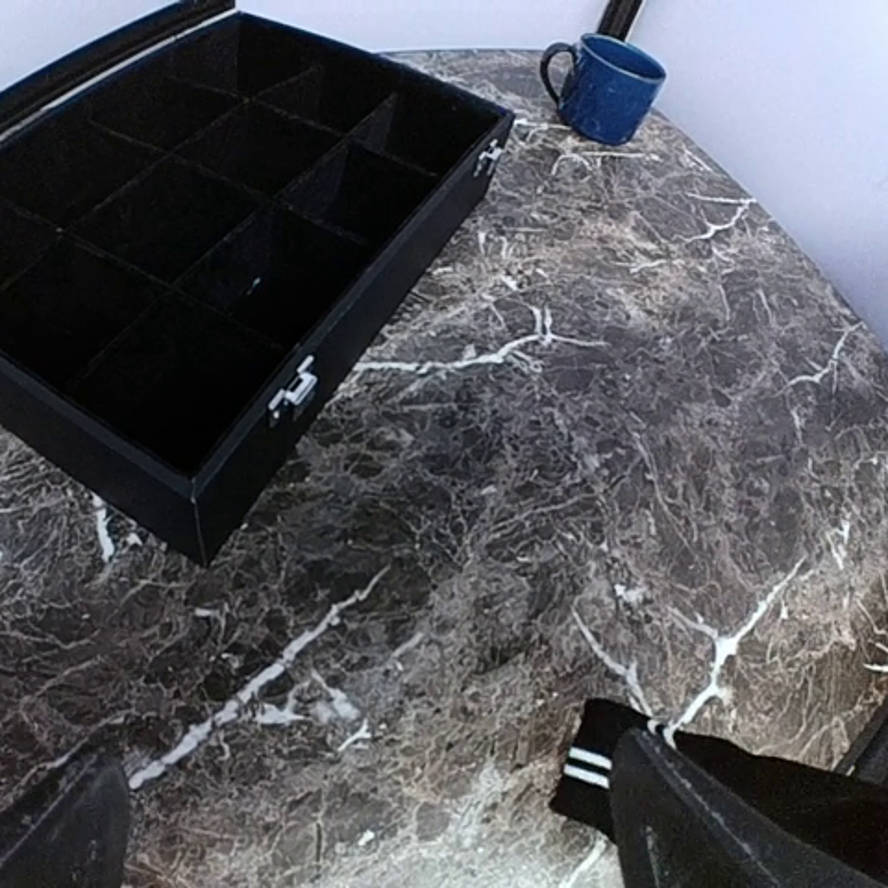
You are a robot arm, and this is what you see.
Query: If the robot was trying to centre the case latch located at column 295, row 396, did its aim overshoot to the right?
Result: Yes.
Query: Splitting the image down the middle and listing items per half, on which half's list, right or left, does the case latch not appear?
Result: Right.
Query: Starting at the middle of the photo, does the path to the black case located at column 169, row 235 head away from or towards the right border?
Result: Away from.
